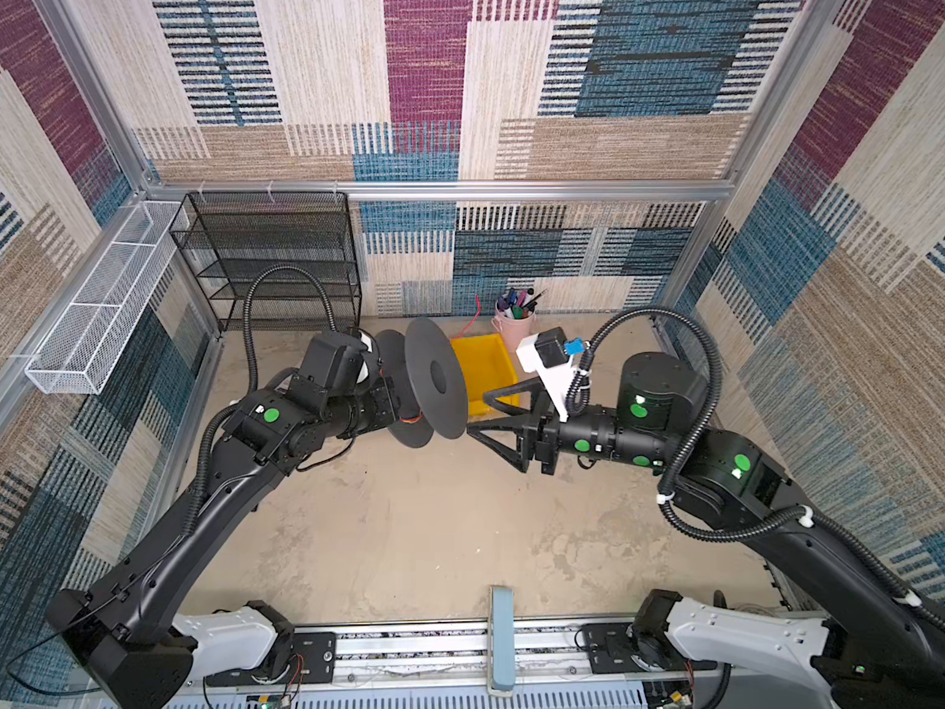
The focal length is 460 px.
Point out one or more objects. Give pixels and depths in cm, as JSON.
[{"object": "aluminium base rail", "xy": [433, 670], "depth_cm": 73.6}, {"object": "black mesh shelf rack", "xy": [270, 255], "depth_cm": 112.2}, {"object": "white wire mesh basket", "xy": [79, 353], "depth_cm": 71.5}]
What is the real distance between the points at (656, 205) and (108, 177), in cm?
112.6
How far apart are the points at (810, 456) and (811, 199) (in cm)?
44.1
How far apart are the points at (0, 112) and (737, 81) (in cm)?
118.5
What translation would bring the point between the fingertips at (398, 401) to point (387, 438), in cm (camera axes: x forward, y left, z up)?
-3.0, 1.5, -5.2
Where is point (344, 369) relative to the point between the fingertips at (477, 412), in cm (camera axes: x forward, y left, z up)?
-3.8, 15.3, 5.1
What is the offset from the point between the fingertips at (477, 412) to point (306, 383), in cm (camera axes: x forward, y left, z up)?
-4.6, 19.4, 3.6
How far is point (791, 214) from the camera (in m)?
0.84
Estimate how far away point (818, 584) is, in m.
0.41
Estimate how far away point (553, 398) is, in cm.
48.4
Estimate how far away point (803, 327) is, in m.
0.81
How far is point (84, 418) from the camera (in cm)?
78.5
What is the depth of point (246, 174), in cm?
95.2
